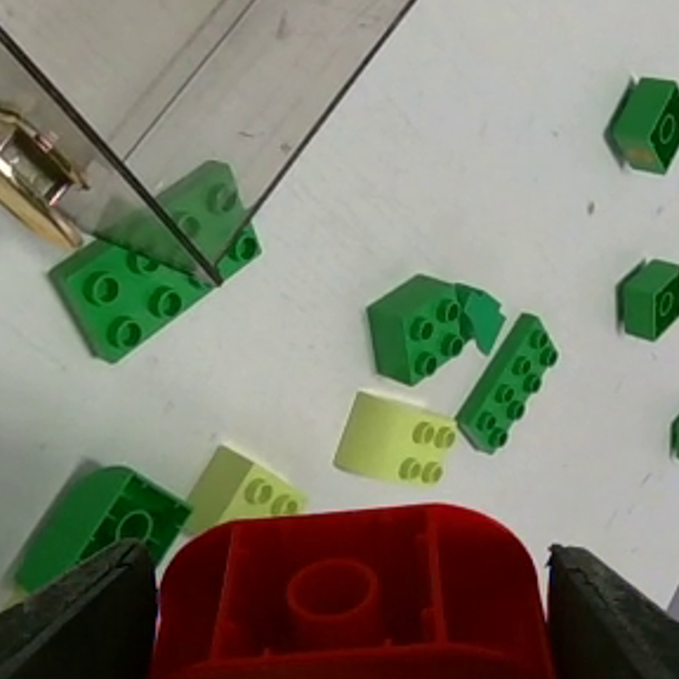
**Question:** Is the pale yellow-green brick at (397, 442) narrow enough to fit in the gripper, which opens to 7.4 cm?
[A] Yes
[B] No
**Answer:** [A]

**Question:** Left or right: in which direction does the green brick at (508, 383) need to move to be horizontally centred, with the camera kept still?
[A] right
[B] left
**Answer:** [B]

**Question:** Going from the green brick at (508, 383) to the pale yellow-green brick at (397, 442), what are the camera-frame left/right, up/down and forward/back distances?
[A] right by 5.3 cm / down by 2.9 cm / back by 6.1 cm
[B] right by 5.3 cm / up by 2.9 cm / back by 6.1 cm
[C] left by 5.3 cm / down by 2.9 cm / back by 6.1 cm
[D] left by 5.3 cm / up by 2.9 cm / back by 6.1 cm
**Answer:** [C]

